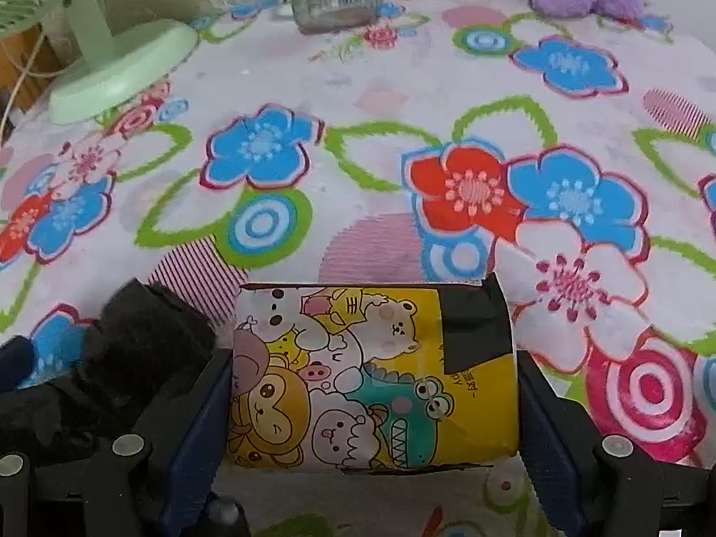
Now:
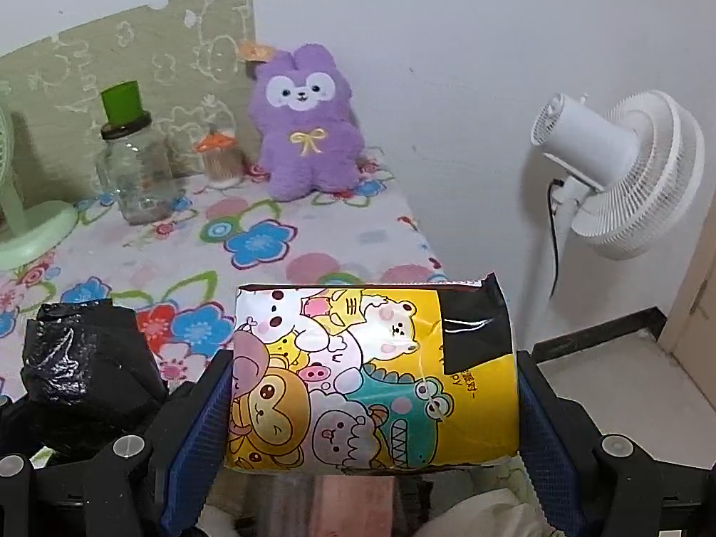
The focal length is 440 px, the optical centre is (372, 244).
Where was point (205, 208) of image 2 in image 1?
[437, 14]
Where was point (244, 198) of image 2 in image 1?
[493, 8]
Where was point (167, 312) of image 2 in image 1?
[480, 159]
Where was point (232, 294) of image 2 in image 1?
[590, 135]
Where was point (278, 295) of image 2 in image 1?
moved
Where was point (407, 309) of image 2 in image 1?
moved
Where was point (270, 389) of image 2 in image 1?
moved
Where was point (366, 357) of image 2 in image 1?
moved
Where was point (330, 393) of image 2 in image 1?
moved
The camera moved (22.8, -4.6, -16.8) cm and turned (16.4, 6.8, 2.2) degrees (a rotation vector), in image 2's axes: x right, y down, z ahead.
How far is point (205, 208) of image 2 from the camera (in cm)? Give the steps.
In image 1: (437, 14)
Lens distortion: too large to triangulate
Depth ~ 55.6 cm
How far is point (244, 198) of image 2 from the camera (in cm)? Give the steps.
In image 1: (493, 8)
Lens distortion: too large to triangulate
Depth ~ 56.9 cm
